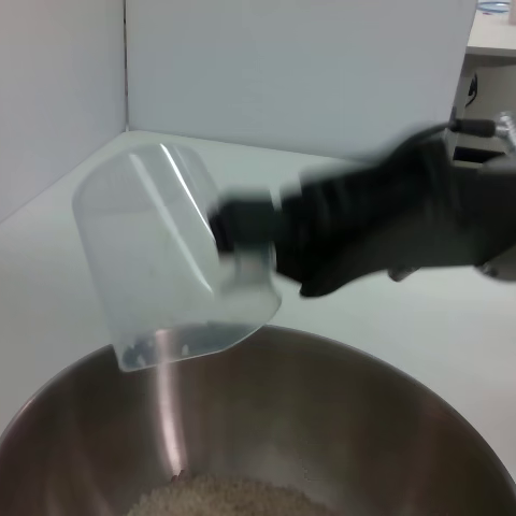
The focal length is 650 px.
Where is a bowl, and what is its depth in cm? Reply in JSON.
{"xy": [294, 409], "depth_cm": 36.3}
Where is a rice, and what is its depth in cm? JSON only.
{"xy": [205, 495], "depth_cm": 36.3}
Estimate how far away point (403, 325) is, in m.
0.510
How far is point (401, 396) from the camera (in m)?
0.324
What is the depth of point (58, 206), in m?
0.683
